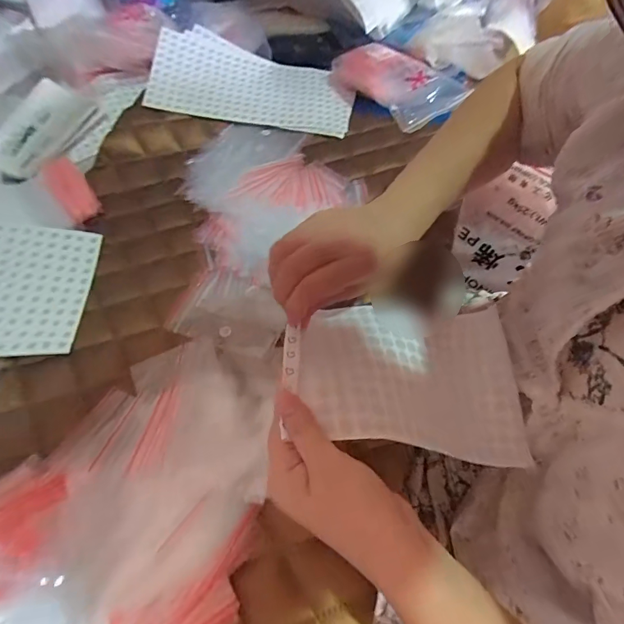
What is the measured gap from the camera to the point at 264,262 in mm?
379

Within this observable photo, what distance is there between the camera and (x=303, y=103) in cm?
51.5

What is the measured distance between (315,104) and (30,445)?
0.487 metres

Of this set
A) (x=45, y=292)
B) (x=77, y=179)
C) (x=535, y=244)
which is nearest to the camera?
(x=45, y=292)

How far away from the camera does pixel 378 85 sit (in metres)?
0.498

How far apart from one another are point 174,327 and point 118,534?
0.533ft

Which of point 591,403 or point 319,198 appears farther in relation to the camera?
point 319,198

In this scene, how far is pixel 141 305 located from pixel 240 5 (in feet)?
2.014

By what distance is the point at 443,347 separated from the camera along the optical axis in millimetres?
331

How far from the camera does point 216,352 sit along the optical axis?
0.334 meters

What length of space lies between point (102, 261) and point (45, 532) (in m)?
0.244

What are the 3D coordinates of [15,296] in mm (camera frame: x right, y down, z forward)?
(-270, -14, 358)

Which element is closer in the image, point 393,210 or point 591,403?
point 591,403

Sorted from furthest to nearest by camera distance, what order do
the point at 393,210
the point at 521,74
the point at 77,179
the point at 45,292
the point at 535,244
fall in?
the point at 535,244 > the point at 77,179 > the point at 45,292 > the point at 521,74 > the point at 393,210

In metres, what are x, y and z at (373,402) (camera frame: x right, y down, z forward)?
(0.040, 0.060, 0.257)

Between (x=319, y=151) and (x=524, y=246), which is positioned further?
(x=524, y=246)

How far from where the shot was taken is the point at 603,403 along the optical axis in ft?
0.727

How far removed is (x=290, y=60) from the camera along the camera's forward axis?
559 mm

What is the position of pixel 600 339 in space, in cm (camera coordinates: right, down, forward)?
(17.2, 1.6, 23.3)

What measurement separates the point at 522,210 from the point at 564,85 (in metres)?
0.387

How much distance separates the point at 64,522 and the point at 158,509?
0.057 metres

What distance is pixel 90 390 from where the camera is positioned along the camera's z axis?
327mm

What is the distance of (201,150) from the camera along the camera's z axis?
47.7 cm
